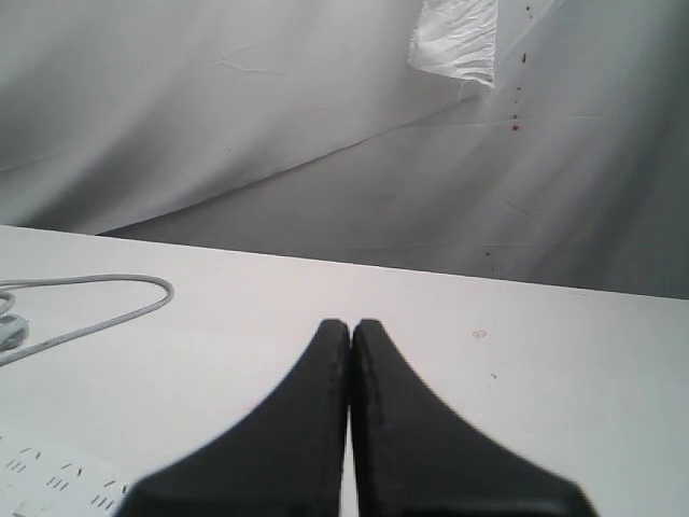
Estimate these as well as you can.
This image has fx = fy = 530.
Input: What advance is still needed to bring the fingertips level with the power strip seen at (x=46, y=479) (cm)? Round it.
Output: around 21 centimeters
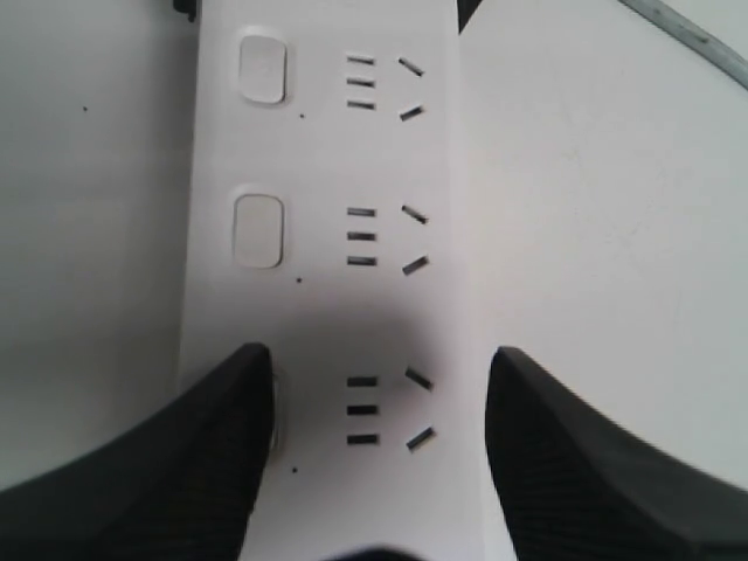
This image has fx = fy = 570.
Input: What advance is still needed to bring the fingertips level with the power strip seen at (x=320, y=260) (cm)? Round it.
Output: around 3 centimeters
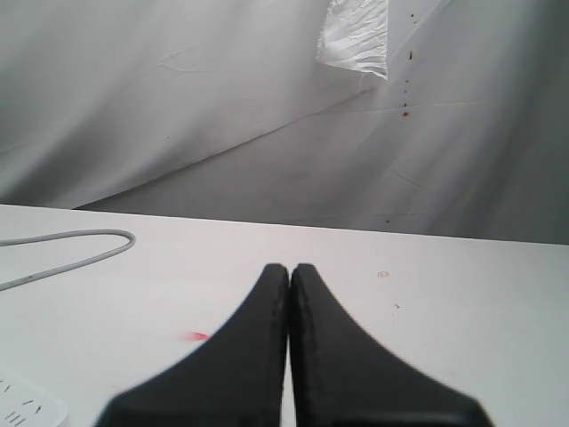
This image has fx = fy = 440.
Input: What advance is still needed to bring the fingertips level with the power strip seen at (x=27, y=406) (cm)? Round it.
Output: around 16 centimeters
